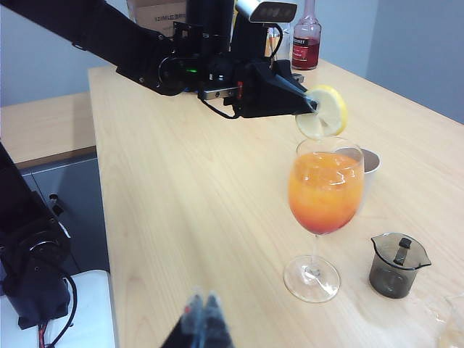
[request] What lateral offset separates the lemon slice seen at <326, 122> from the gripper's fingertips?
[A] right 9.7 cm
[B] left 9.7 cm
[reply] [A] right 9.7 cm
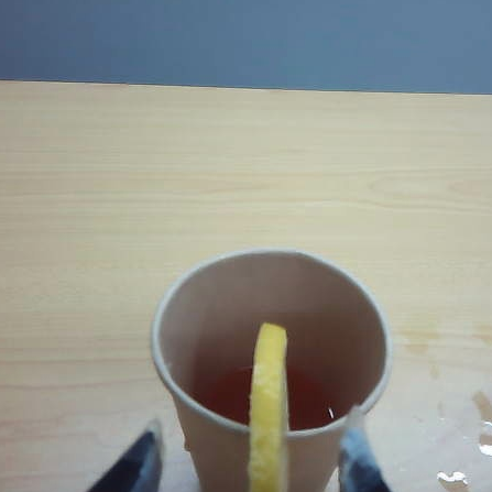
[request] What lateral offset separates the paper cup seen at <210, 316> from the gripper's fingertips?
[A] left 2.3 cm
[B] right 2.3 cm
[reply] [A] left 2.3 cm
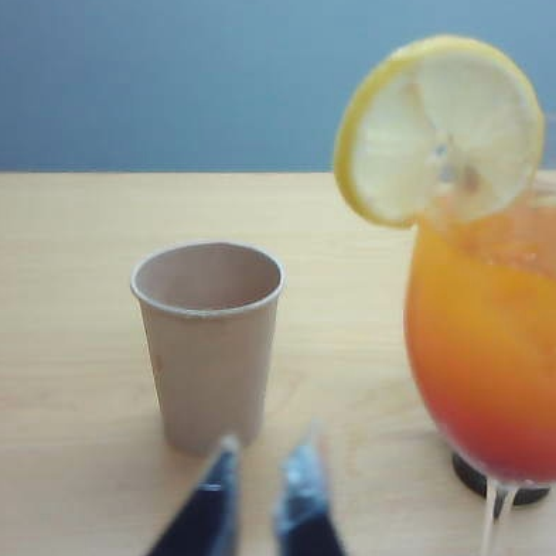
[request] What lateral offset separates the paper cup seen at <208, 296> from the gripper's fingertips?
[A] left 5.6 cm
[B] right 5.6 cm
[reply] [A] left 5.6 cm
